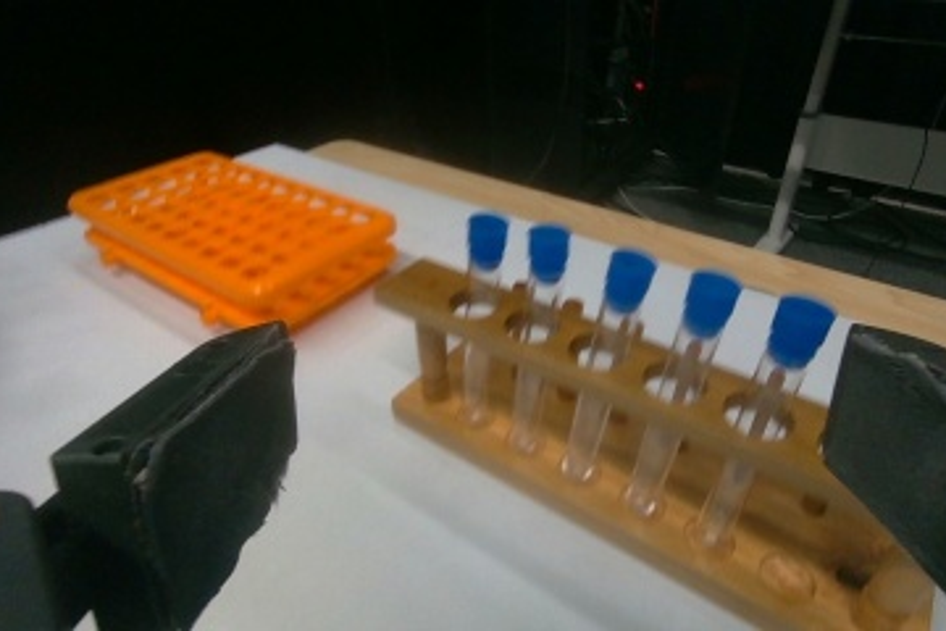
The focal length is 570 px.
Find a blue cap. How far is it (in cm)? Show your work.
Pixel: (802, 322)
Endpoints: (780, 363), (813, 297)
Apparent size = √((813 - 780)² + (363 - 297)²) = 74 px
Real size ≈ 2.2 cm
Depth = focal length · real size / apparent size = 570 · 2.2 / 74 = 16.9 cm
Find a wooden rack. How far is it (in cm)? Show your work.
Pixel: (813, 550)
Endpoints: (376, 290), (889, 569)
Apparent size = √((889 - 376)² + (569 - 290)²) = 584 px
Real size ≈ 22.1 cm
Depth = focal length · real size / apparent size = 570 · 22.1 / 584 = 21.6 cm
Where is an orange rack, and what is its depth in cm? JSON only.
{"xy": [253, 243], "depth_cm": 37.5}
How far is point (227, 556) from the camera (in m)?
0.069
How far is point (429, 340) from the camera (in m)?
0.272
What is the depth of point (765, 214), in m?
1.910
